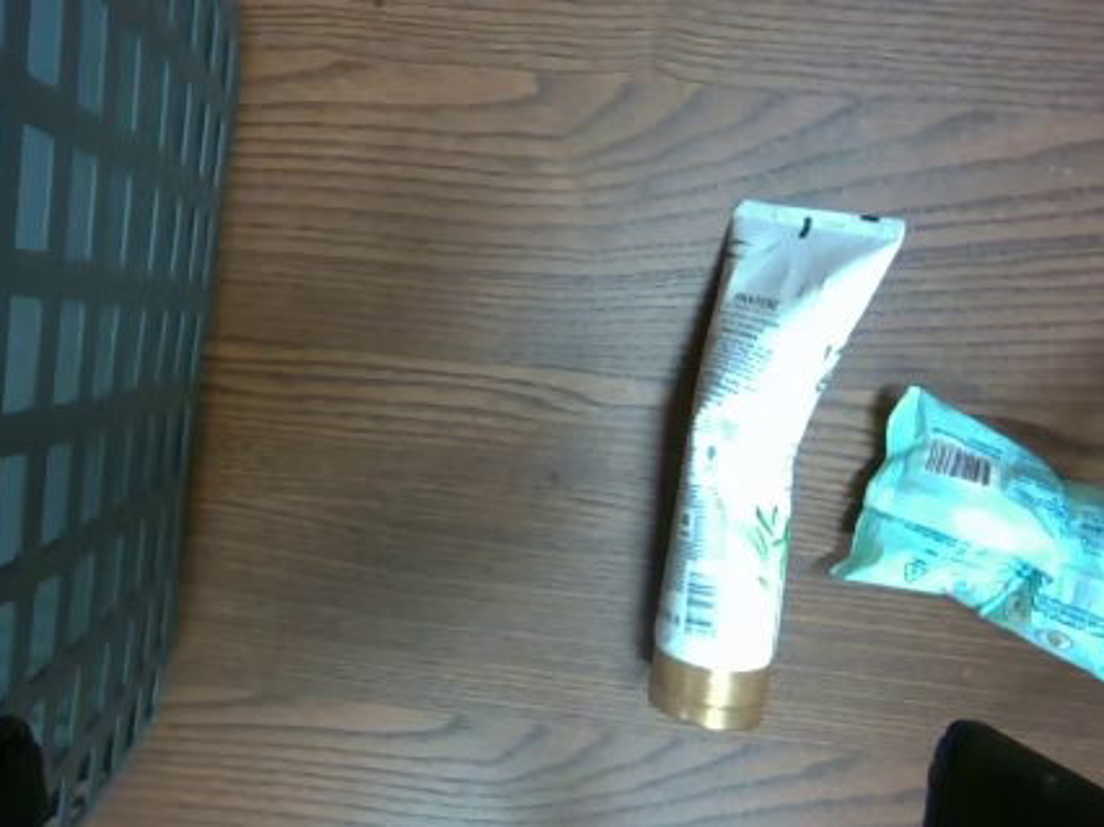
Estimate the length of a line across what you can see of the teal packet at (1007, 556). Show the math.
Actual span ~ 6.5 cm
Edge pixels: (984, 617), (1044, 465)
Span in pixels = sqrt((1044 - 984)**2 + (617 - 465)**2) = 163 px
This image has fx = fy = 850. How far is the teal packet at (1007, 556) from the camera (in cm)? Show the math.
Distance = focal length * actual span / span in pixels = 850 * 6.5 / 163 = 33.9 cm
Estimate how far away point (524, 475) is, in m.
0.373
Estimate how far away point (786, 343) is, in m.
0.309
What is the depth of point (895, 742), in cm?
38.1
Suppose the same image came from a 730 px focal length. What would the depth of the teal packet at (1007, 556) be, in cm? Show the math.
Distance = focal length * actual span / span in pixels = 730 * 6.5 / 163 = 29.1 cm
